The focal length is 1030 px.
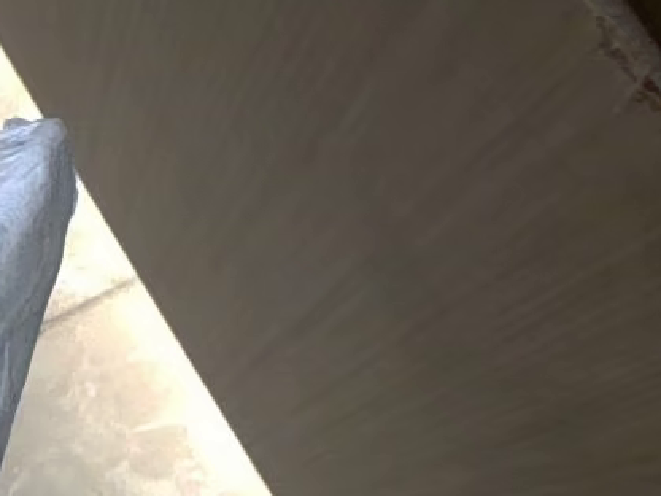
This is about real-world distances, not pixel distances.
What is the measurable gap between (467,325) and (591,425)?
3.2 centimetres

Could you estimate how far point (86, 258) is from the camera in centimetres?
57.4

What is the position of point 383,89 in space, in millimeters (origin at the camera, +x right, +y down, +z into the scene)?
(10, -29, 189)

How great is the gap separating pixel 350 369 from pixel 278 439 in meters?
0.07

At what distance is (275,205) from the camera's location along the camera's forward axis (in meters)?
0.25

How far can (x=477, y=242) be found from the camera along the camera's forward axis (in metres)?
0.19

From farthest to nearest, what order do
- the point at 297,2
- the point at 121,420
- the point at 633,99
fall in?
the point at 121,420, the point at 297,2, the point at 633,99

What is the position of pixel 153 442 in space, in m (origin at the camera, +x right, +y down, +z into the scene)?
(-0.091, 0.102, 0.550)

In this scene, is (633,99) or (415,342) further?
(415,342)

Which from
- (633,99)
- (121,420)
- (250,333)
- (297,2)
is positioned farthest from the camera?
(121,420)

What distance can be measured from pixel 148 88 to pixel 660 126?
174mm

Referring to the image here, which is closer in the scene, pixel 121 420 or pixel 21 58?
pixel 21 58

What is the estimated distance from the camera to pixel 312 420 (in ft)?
0.97

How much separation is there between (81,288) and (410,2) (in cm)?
42.8

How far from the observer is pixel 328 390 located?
277 mm

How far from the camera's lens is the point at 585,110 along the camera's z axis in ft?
0.49

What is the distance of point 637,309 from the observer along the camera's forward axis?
0.525 ft

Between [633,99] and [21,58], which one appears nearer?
[633,99]

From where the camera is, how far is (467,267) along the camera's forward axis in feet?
0.64

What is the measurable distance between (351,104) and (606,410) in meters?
0.07

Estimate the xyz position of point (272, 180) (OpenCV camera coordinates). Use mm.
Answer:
(-13, -16, 247)

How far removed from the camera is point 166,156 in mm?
294

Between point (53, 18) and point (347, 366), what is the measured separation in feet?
0.48
